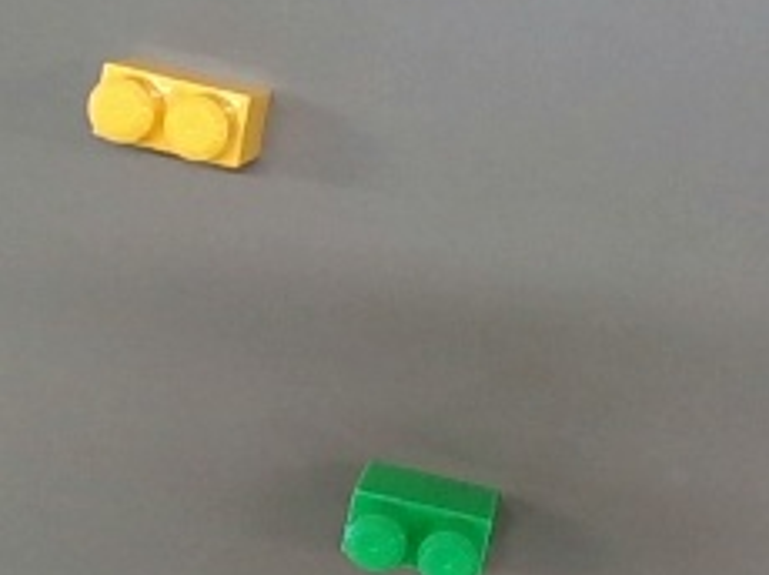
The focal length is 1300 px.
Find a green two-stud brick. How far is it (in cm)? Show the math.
Pixel: (412, 519)
Opposite edges: (349, 510), (488, 543)
Apparent size = √((488 − 349)² + (543 − 510)²) = 143 px
True size ≈ 6.3 cm
Distance = focal length × true size ÷ apparent size = 1300 × 6.3 ÷ 143 = 57.3 cm
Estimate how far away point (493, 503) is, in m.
0.59
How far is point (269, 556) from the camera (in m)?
0.61
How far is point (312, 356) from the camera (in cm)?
59.2
